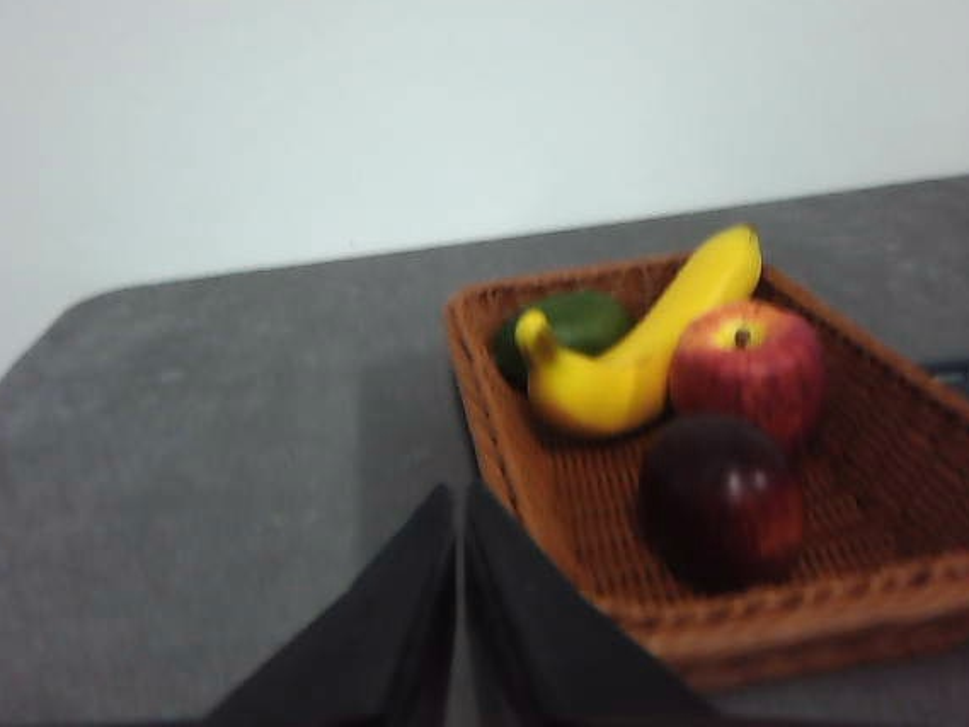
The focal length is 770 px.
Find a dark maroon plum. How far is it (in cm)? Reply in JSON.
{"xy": [722, 501], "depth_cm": 27.5}
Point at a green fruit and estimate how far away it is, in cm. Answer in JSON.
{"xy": [571, 326], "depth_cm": 42.6}
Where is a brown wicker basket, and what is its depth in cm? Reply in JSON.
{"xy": [891, 591], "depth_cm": 22.4}
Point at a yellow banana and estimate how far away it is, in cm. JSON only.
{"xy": [646, 346], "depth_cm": 39.6}
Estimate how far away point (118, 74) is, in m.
0.642
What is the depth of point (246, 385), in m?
0.514
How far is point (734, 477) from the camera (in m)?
0.277
